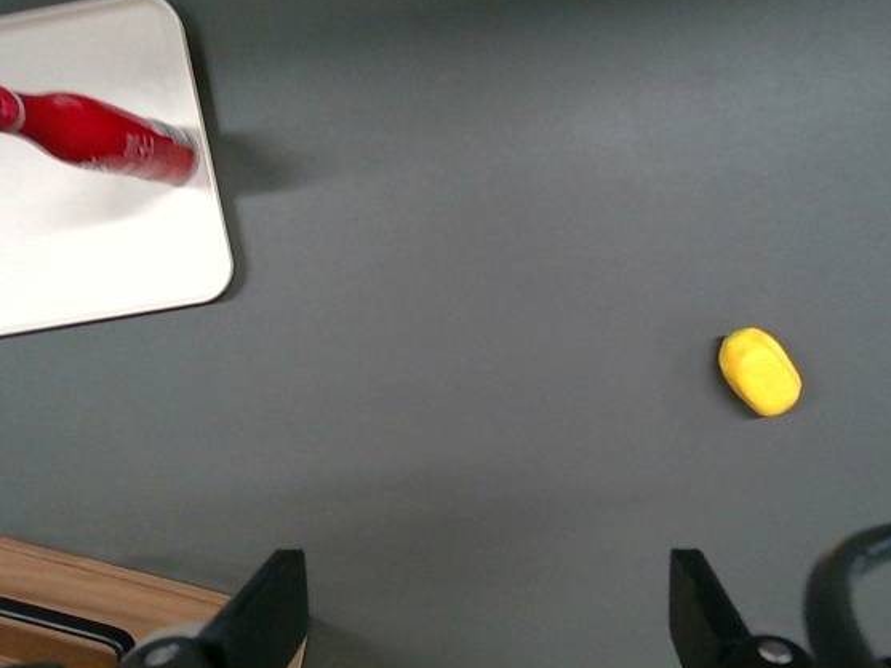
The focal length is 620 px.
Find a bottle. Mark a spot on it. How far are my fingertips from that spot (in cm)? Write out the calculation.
Where the fingertips would meet: pixel (480, 560), depth ≈ 15.5 cm
Bottle: pixel (83, 131), depth ≈ 42.8 cm
Forward = object depth − fingertip depth = 42.8 − 15.5 = 27.3 cm
Right of the fingertips ≈ -29.6 cm
Down from the fingertips ≈ -20.6 cm
Total distance = √(forward² + right² + down²) = √(27.3² + (-29.6)² + (-20.6)²) = 45.2 cm
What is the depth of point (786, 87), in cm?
51.8
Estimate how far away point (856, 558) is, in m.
0.119
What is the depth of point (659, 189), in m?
0.534
